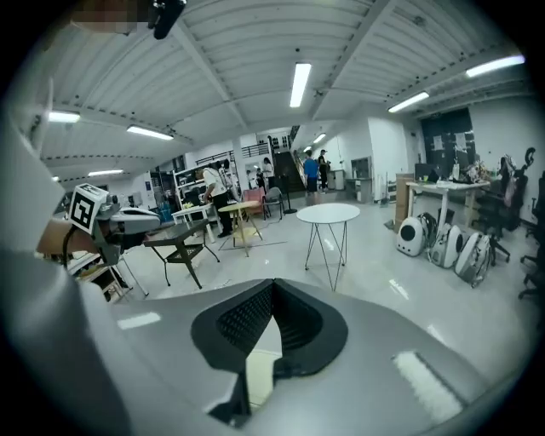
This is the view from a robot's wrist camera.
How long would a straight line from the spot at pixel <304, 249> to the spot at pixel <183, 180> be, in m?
Straight line: 4.13 metres.
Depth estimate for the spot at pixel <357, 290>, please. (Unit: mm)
About 873 millimetres from the camera.
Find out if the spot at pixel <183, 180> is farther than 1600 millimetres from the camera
yes
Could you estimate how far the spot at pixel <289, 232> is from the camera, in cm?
Looks like 232 centimetres.
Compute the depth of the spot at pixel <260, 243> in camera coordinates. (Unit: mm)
2090 millimetres.
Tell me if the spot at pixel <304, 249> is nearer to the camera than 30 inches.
no
